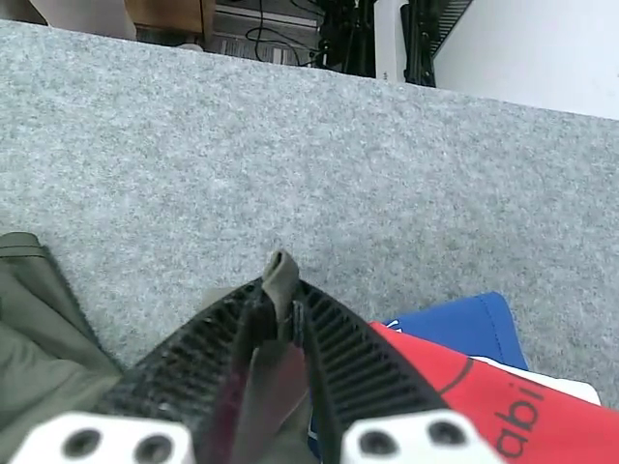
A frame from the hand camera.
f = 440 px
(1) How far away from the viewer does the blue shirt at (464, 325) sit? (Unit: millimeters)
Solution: 284 mm.
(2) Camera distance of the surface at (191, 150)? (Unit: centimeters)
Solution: 31.5 cm.
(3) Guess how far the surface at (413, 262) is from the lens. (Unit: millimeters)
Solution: 309 mm.
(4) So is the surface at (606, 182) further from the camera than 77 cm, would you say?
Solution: No.
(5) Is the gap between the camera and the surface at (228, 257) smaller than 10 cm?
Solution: No.
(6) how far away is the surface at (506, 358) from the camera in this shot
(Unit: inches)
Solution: 11.1 in.
